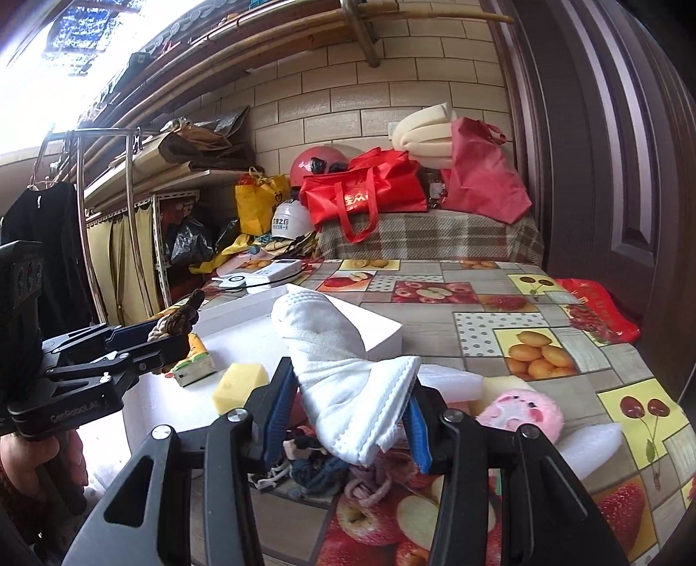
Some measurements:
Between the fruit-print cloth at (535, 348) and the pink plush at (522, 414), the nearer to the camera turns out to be the pink plush.
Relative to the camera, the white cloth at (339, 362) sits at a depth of 0.109 m.
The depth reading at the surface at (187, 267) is 1.185 m.
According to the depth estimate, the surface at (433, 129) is 0.723 m from the camera.
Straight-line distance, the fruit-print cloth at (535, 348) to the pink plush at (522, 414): 0.203 m.
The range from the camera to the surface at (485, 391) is 0.203 m.
